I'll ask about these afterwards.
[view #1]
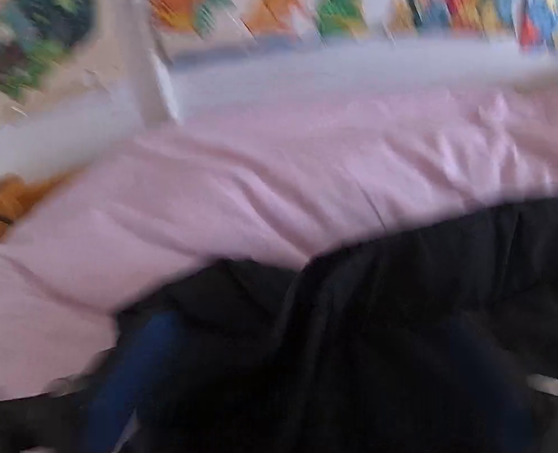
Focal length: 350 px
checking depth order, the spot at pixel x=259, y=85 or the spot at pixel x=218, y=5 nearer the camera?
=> the spot at pixel x=218, y=5
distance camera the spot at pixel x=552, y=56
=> 41 centimetres
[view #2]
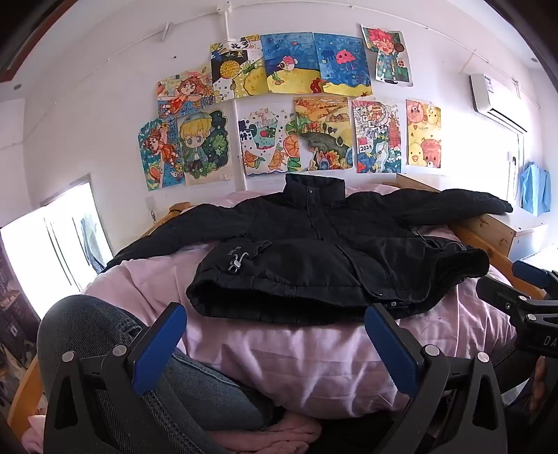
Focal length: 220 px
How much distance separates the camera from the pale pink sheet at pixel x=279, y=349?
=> 23 centimetres
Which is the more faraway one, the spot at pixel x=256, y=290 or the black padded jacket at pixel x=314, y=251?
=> the black padded jacket at pixel x=314, y=251
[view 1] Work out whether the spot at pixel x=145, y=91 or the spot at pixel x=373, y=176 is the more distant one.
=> the spot at pixel x=145, y=91
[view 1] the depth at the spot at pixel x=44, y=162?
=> 48 centimetres
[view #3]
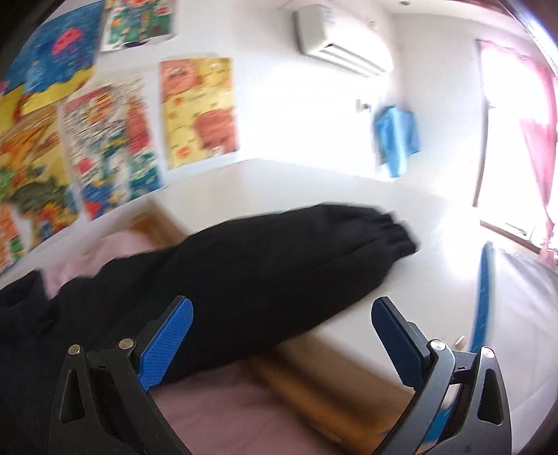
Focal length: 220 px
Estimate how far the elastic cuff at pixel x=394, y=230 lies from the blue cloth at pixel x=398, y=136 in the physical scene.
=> 145 centimetres
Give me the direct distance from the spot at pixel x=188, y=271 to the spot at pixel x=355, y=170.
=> 119 centimetres
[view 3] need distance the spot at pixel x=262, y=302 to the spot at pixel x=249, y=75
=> 73 centimetres
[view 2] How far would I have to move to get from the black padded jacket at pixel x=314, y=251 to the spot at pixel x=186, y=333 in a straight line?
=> 21 centimetres
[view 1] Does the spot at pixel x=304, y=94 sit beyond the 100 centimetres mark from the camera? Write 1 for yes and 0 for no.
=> 0
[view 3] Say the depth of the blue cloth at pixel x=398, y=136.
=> 127 centimetres
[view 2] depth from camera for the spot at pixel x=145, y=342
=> 7 centimetres
